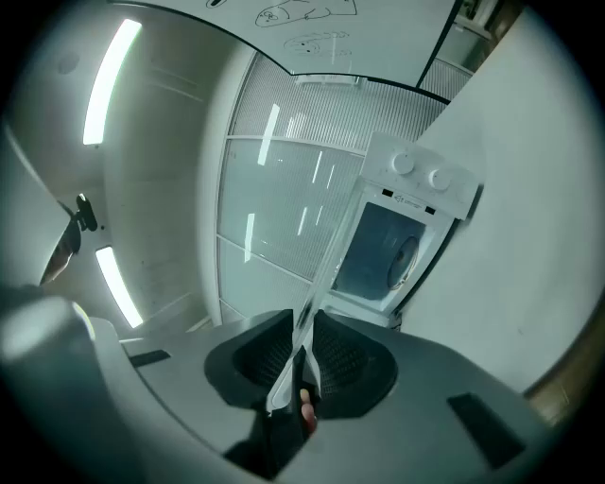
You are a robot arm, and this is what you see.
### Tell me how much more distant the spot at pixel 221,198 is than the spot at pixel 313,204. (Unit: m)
0.38

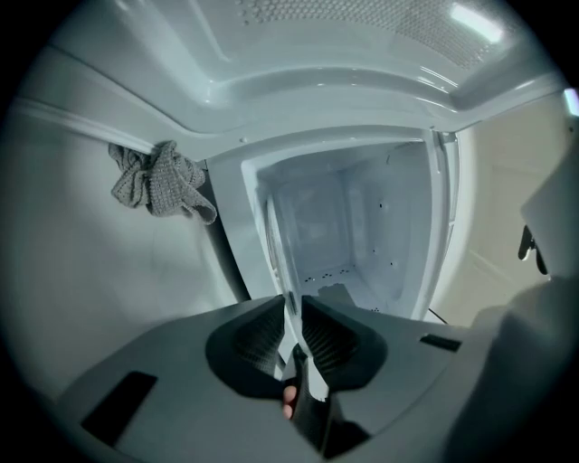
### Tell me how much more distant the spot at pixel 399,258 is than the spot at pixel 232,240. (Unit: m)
0.07

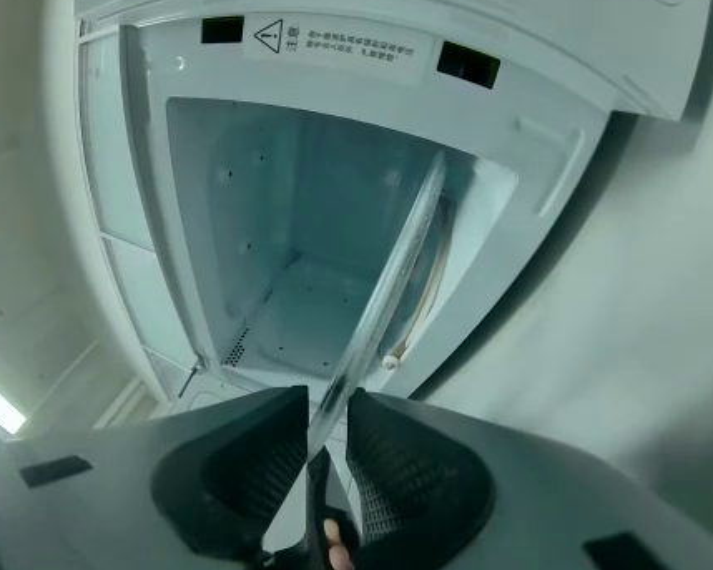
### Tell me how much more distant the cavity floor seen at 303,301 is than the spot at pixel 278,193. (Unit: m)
0.07

